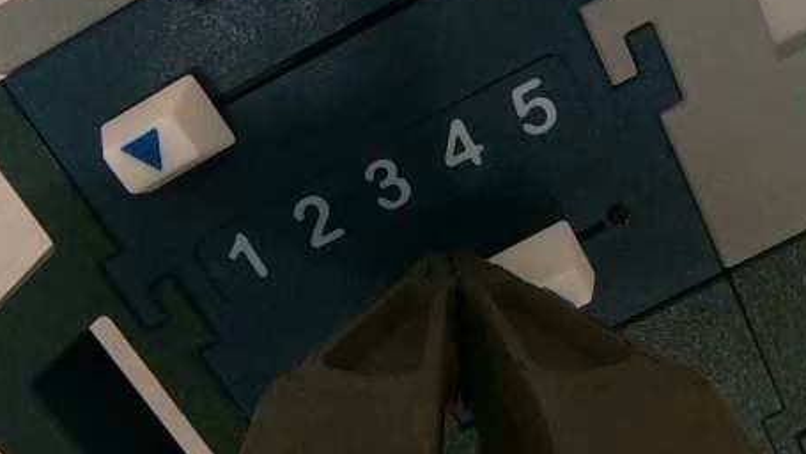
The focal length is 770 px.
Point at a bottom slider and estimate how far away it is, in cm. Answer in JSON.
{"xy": [546, 259], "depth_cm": 14.1}
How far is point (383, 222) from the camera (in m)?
0.143
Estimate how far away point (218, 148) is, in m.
0.129
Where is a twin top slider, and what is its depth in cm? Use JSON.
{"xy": [167, 144], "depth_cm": 12.1}
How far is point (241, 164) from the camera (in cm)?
13.7
